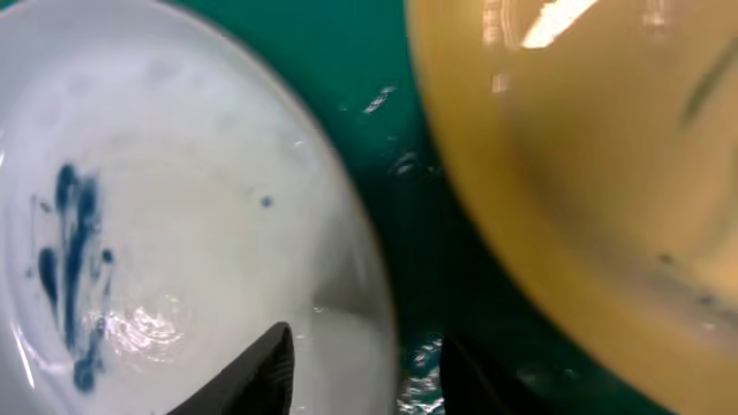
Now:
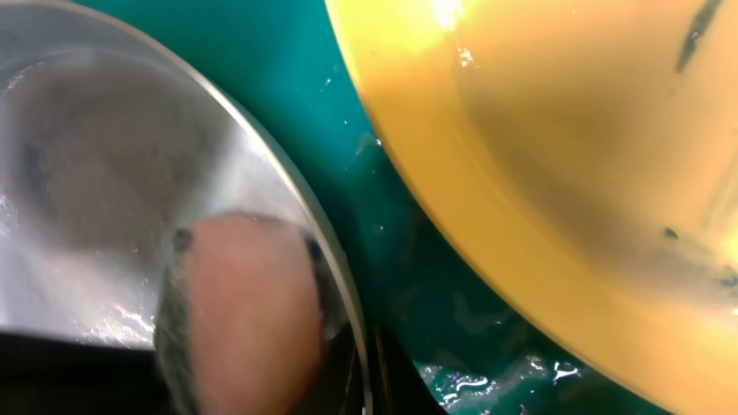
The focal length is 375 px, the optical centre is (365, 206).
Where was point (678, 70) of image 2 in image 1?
[675, 131]
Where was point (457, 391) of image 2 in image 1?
hidden
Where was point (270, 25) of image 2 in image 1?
[330, 51]
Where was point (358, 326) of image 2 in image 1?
on the gripper
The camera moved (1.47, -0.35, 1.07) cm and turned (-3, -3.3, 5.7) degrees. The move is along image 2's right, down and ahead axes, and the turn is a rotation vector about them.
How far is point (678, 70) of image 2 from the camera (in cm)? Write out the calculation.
In image 1: (675, 131)
Lens distortion: small
With the camera's turn undone = (675, 131) rotated by (3, 3.3, -5.7) degrees = (707, 72)
Shift in x = 707 - 678 = 29 px
Pixels from centre = 707 - 365 = 342 px
Depth = (focal length × move right - pixels from centre × move ahead) / shift = (375 × 1.47 - 342 × 1.07) / 29 = (551.25 - 365.94) / 29 = 185.31 / 29 = 6.4 cm
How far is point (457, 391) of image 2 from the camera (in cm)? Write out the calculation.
In image 1: hidden, so can't triangulate
Depth ≈ 9.5 cm
